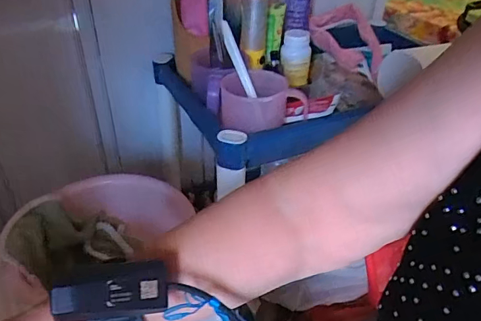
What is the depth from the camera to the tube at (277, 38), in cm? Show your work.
Opposite edges: (278, 2), (271, 67)
Actual size across the view ~ 10.3 cm
Apparent size = sqrt((278 - 271)**2 + (67 - 2)**2) = 65 px
Focal length ~ 430 px
Distance = focal length * actual size / apparent size = 430 * 10.3 / 65 = 68.1 cm
